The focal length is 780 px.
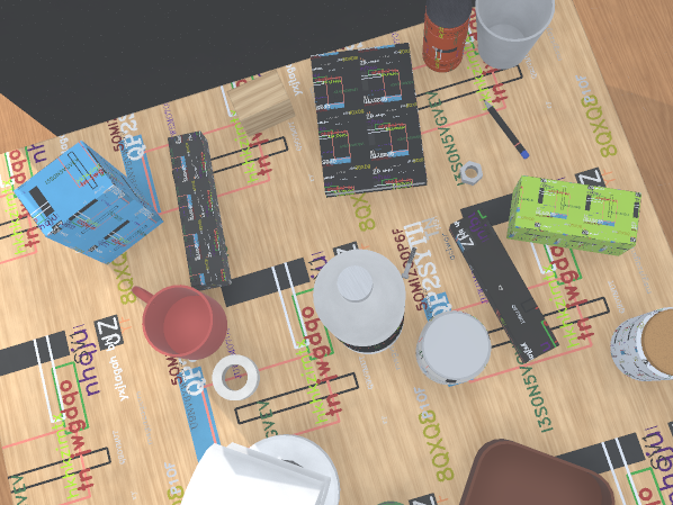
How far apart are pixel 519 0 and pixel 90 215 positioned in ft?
1.89

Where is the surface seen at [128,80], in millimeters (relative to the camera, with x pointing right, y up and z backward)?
(-381, 316, -1432)

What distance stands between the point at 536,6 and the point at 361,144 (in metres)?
0.27

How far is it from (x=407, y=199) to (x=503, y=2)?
0.27 meters

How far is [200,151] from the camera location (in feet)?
3.23

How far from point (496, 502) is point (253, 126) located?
1.790 ft

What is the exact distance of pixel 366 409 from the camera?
0.95m

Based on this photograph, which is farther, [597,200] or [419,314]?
[419,314]

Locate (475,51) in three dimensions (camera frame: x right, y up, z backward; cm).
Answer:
(18.2, 26.4, -102.2)

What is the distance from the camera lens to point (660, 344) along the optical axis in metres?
0.81

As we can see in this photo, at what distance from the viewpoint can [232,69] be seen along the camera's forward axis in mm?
1508

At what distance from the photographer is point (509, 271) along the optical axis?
3.064 feet

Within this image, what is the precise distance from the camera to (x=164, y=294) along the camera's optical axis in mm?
928

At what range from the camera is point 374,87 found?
1.00 m

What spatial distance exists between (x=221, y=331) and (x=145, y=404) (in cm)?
13.6

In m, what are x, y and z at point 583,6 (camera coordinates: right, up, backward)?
(0.550, 0.548, -1.737)

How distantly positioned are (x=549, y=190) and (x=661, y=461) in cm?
34.2

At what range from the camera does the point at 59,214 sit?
0.83 metres

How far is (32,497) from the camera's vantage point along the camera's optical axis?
962mm
